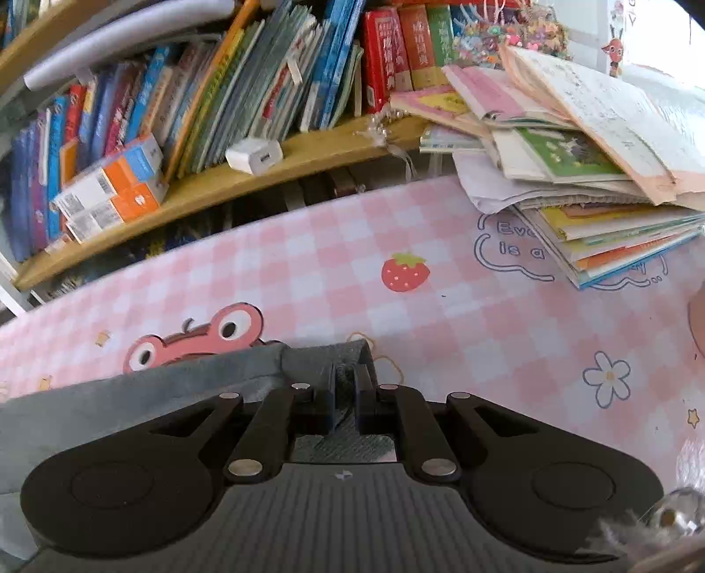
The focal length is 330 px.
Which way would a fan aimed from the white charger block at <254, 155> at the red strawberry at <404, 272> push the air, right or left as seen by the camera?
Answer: right
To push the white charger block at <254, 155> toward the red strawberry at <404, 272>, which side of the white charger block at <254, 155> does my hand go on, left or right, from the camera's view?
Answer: left
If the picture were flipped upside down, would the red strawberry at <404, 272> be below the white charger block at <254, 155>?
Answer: no
